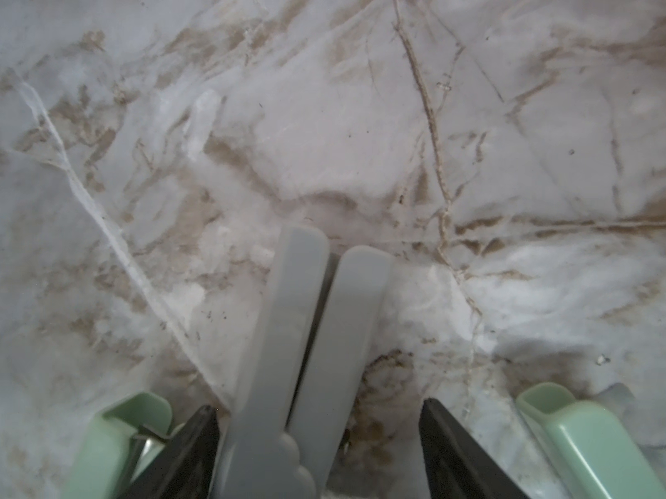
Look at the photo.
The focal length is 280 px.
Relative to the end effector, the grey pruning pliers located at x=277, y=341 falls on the left.
